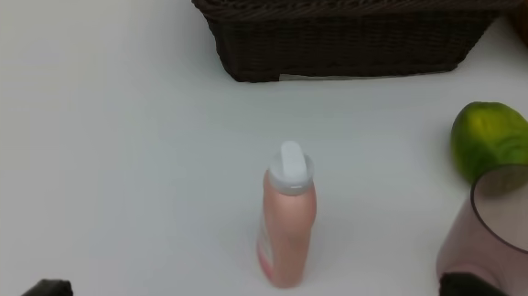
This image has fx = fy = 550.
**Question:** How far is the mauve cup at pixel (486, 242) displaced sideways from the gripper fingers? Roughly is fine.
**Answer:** right: 14 cm

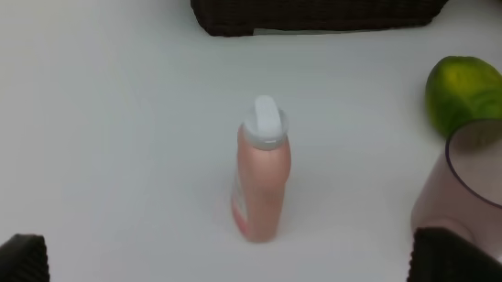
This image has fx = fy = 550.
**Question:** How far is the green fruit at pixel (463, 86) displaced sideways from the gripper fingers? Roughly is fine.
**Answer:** right: 19 cm

